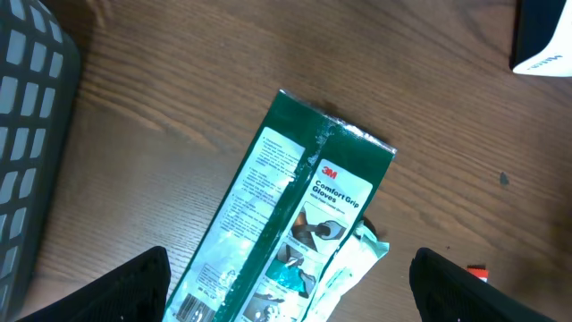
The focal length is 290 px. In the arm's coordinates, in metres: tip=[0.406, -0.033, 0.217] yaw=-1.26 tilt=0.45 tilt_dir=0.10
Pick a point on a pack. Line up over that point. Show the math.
Pack: pixel (286, 197)
Going straight down, the gripper lands at: (266, 189)
Gap right in the image ≈ 0.021 m
Gap up in the image ≈ -0.008 m
Image right, in the arm's axes = (cos(yaw), sin(yaw)) = (cos(-1.26), sin(-1.26)) = (0.306, -0.952)
Image up, in the arm's axes = (-sin(yaw), cos(yaw)) = (0.952, 0.306)
Move = gap right × image right + gap up × image up = 0.021 × (0.306, -0.952) + (-0.008) × (0.952, 0.306) = (-0.001, -0.022) m
Goal = tip + move = (0.406, -0.033) + (-0.001, -0.022) = (0.405, -0.055) m
Length of the move = √((-0.001)² + (-0.022)²) = 0.022 m
Lined up before moving (within 0.02 m)? 0.022 ≥ 0.02, so no
